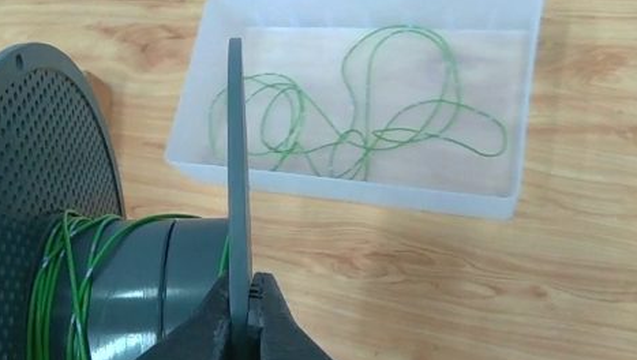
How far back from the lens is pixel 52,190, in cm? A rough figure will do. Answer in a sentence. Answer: The z-distance from the camera to pixel 52,190 is 17 cm.
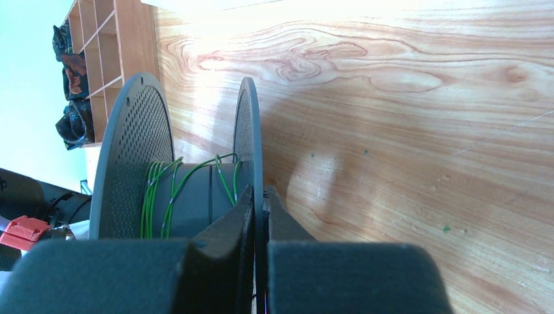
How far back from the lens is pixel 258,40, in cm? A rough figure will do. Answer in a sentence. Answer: The z-distance from the camera to pixel 258,40 is 26 cm.
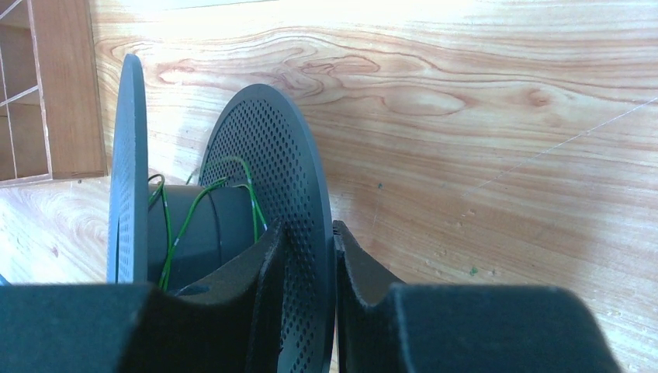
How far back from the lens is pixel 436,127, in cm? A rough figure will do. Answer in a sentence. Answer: The z-distance from the camera to pixel 436,127 is 18 cm.
